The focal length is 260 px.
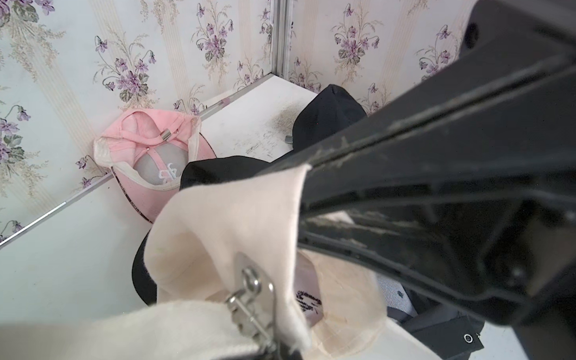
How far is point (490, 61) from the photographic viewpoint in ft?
0.217

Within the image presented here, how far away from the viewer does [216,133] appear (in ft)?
1.949

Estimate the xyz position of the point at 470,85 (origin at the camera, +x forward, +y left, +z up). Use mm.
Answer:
(64, -41, 20)

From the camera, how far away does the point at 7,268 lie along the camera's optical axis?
0.363m

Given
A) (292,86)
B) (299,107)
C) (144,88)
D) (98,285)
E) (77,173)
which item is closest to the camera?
(98,285)

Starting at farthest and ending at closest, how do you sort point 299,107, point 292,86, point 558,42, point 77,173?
1. point 292,86
2. point 299,107
3. point 77,173
4. point 558,42

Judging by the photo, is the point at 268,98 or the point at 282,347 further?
the point at 268,98

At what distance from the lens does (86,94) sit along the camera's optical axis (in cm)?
43.4

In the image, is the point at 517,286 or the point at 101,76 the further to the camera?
the point at 101,76

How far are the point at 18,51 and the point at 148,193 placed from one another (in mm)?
259

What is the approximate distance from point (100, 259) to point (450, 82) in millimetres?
478

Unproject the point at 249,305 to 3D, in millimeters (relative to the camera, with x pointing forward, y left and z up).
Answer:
(76, 11, -33)

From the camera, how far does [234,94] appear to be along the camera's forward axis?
73.6 centimetres

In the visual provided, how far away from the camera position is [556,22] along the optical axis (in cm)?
6.8

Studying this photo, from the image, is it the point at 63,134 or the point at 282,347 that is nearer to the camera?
the point at 282,347

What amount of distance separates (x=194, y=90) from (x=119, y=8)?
0.228m

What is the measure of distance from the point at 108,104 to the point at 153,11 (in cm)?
18.5

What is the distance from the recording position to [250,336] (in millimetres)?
76

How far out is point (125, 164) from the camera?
0.450 metres

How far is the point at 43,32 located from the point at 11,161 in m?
0.195

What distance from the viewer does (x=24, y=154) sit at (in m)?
0.391

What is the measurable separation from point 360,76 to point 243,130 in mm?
347

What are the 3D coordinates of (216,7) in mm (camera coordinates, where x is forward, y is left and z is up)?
(572, 164, 363)
